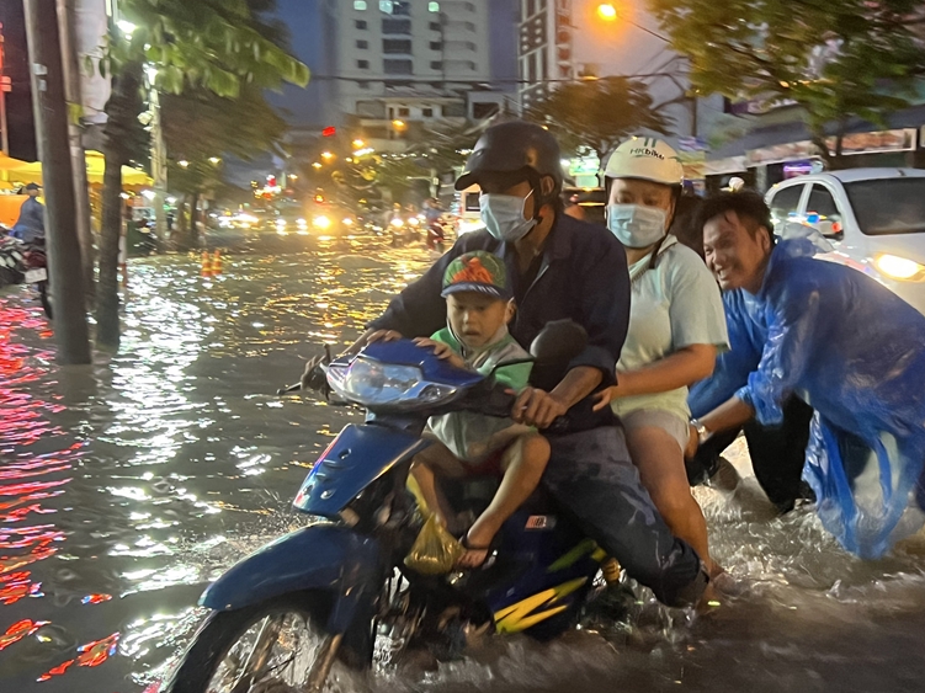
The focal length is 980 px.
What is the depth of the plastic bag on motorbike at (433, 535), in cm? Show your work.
Edge pixels: (412, 475), (409, 569)
Physical size ≈ 26.6 cm
Size in pixels = sqrt((412 - 409)^2 + (569 - 475)^2) = 94 px
Distance from the camera = focal length * physical size / size in pixels = 980 * 26.6 / 94 = 277.3 cm
